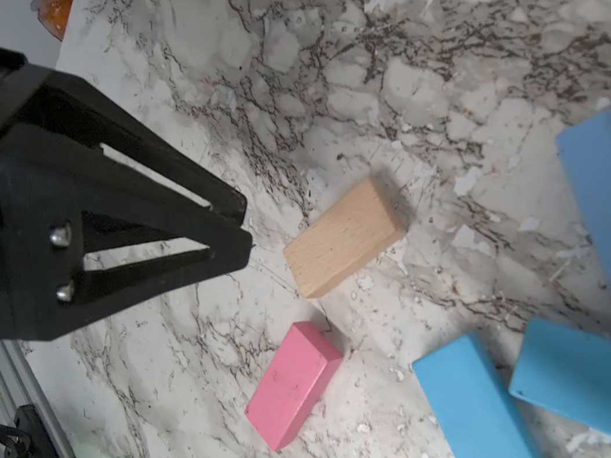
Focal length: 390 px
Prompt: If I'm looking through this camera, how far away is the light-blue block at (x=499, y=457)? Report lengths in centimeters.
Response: It's roughly 14.9 cm from the lens.

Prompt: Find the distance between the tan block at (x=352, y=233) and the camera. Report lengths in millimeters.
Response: Maybe 186 mm.

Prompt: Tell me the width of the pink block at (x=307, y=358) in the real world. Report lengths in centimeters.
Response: It's about 3.1 cm across.

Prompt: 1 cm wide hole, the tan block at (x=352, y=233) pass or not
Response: No.

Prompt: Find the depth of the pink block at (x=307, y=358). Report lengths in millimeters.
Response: Close to 198 mm.

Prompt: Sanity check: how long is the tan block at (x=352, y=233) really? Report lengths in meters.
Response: Roughly 0.059 m at its longest.

